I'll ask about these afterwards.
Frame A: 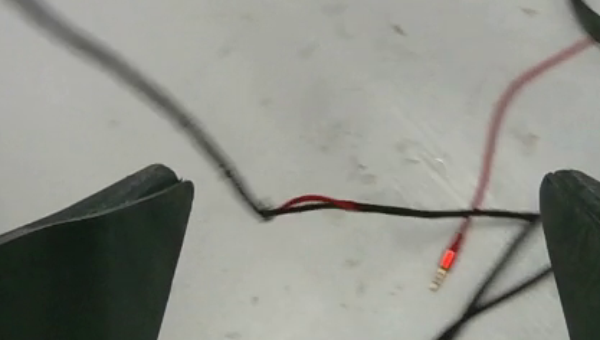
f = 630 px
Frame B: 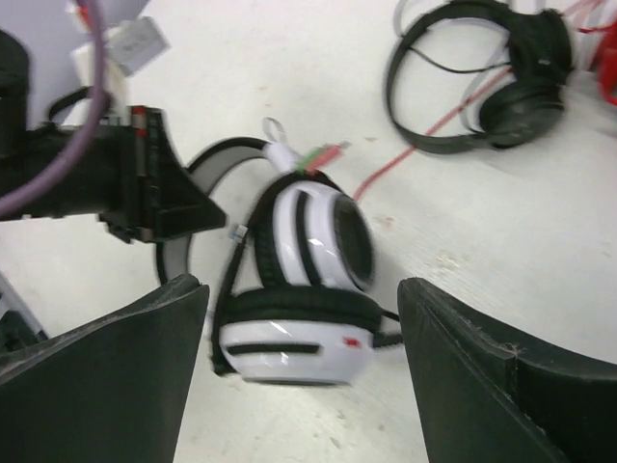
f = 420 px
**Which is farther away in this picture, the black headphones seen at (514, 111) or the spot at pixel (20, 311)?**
That's the spot at pixel (20, 311).

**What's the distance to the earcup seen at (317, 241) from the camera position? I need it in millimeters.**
Looks like 246 millimetres.

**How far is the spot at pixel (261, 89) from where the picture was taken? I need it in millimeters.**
Looks like 518 millimetres.

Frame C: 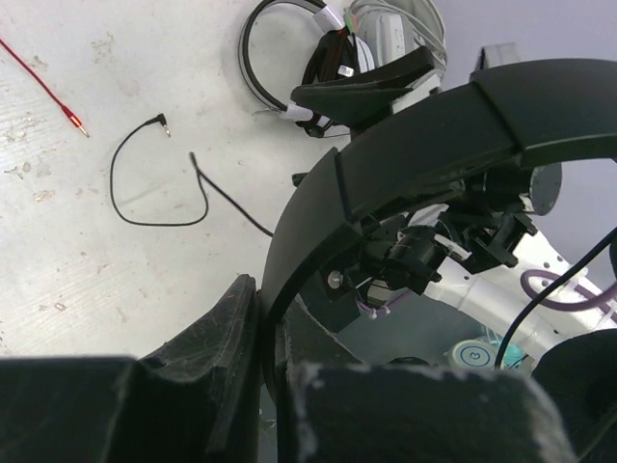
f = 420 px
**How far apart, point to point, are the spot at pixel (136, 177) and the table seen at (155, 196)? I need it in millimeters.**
It comes to 32 millimetres.

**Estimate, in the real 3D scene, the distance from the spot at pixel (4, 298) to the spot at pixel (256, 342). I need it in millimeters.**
About 432 millimetres apart.

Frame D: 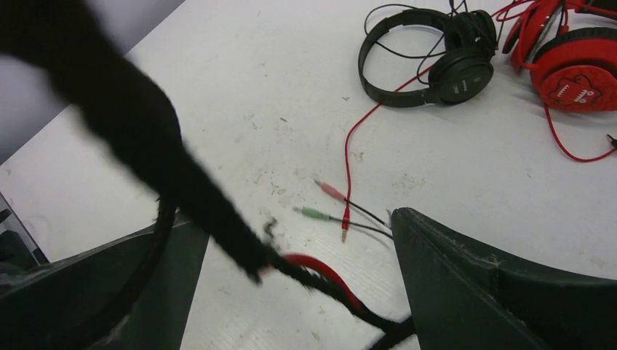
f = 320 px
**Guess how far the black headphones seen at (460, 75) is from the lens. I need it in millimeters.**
I'd say 355 millimetres.

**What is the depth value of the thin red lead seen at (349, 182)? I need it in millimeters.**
Estimated at 381 millimetres.

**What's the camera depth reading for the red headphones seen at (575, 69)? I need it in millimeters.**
308 millimetres.

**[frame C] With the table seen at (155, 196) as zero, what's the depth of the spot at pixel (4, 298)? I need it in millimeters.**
I'd say -83 millimetres.

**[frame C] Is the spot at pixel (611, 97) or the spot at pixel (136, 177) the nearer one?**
The spot at pixel (611, 97) is closer to the camera.

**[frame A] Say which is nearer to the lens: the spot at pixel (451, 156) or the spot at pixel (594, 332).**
The spot at pixel (594, 332) is nearer.

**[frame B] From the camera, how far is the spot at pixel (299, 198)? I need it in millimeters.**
That's 257 millimetres.

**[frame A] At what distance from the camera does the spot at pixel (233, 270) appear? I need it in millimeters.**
I'd say 433 millimetres.

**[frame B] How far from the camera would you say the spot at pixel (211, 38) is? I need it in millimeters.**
Around 573 millimetres.

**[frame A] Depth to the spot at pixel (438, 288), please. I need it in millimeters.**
Roughly 381 millimetres from the viewpoint.

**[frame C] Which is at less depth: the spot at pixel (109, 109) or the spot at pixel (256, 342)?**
The spot at pixel (256, 342), it seems.

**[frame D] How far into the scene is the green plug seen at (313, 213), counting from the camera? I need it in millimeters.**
I'd estimate 374 millimetres.

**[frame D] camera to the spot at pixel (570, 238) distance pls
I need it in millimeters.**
I'd say 303 millimetres.

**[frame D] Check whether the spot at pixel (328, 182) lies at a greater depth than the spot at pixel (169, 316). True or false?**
true

